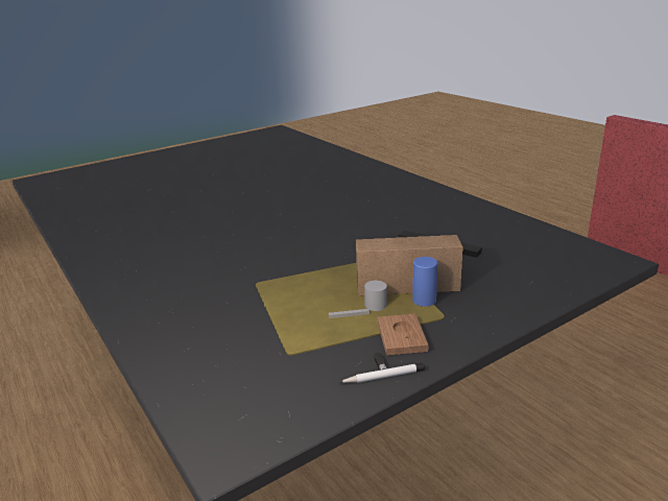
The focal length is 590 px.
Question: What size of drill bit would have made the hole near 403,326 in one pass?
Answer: 36 mm

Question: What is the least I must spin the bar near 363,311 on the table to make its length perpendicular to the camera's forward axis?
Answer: 7 degrees

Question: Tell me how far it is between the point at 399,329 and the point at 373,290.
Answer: 96 mm

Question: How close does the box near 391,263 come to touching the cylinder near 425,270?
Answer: 7 mm

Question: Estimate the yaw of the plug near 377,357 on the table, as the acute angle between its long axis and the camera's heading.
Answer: 12 degrees

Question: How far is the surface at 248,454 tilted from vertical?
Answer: 90 degrees

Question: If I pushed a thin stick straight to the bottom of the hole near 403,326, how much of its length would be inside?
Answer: 8 mm

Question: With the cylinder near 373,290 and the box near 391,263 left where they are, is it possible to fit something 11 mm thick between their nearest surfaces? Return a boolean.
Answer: true

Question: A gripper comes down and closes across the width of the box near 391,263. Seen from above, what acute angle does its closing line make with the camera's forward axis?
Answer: 1 degree

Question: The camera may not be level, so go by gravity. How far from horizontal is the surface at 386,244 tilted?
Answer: 1 degree

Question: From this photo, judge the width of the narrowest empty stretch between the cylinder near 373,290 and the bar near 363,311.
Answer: 7 mm

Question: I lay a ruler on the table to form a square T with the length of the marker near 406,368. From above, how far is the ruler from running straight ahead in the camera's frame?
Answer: 13 degrees

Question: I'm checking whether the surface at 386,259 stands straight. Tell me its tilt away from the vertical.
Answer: 0 degrees

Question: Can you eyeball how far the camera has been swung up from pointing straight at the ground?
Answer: 64 degrees

